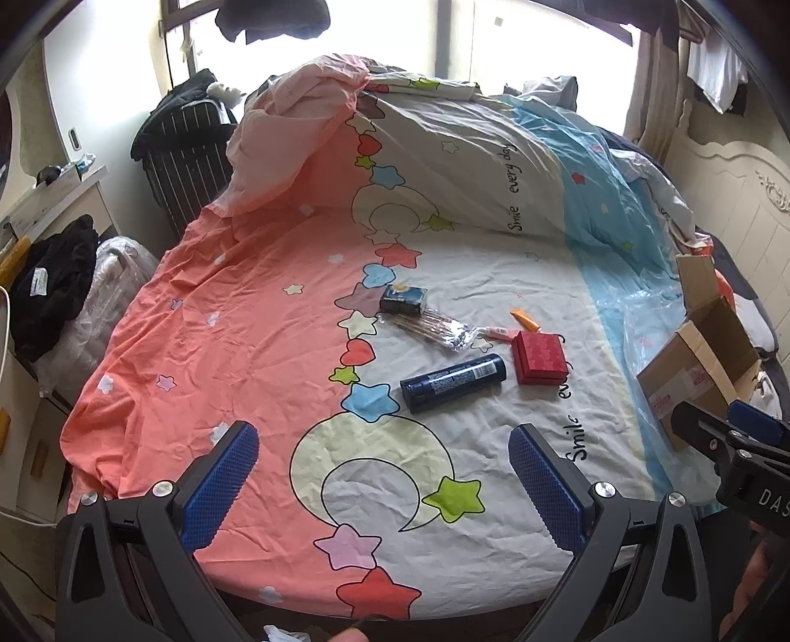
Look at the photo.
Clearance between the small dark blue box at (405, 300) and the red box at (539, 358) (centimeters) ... 14
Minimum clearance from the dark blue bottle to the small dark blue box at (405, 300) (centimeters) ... 11
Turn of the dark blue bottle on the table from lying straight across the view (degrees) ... 19
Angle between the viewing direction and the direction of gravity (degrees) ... 40
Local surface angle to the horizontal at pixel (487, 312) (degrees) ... 0
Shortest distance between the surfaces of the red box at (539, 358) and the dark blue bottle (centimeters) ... 2
